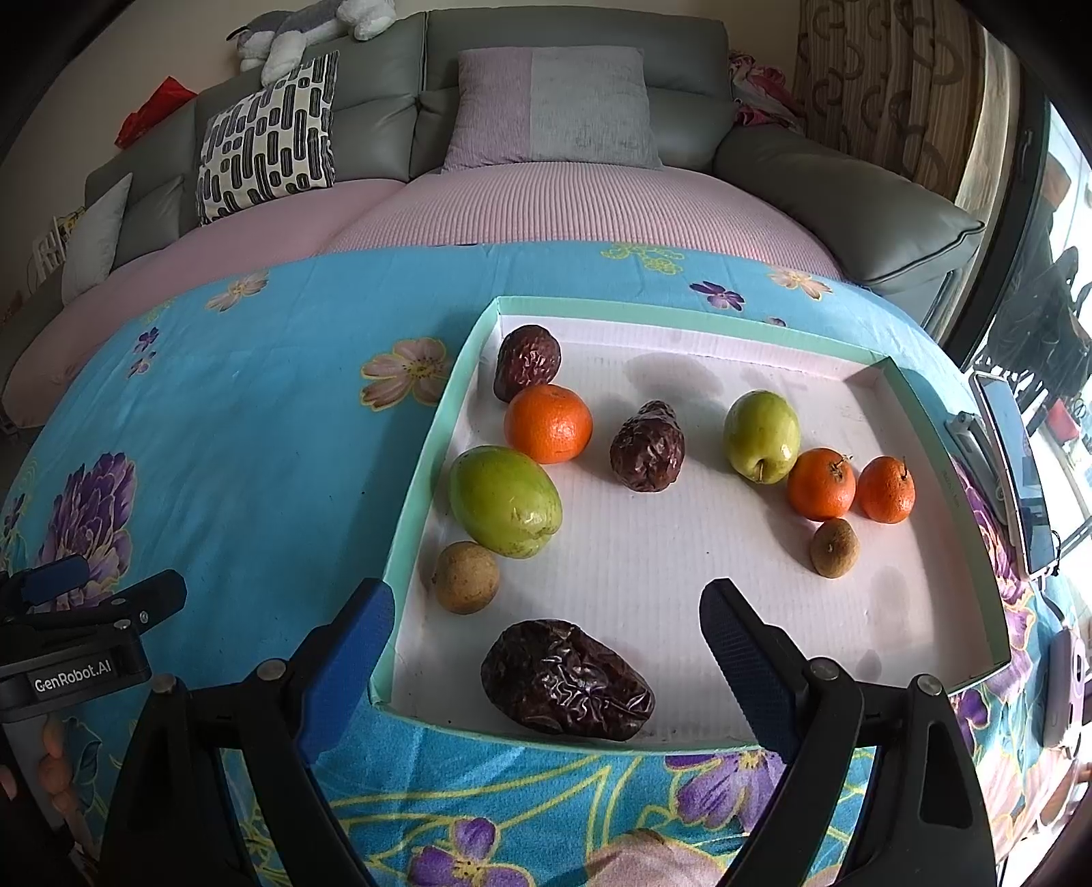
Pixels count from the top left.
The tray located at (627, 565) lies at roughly 16cm from the camera.
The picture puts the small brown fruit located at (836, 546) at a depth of 15cm.
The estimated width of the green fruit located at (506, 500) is 5cm.
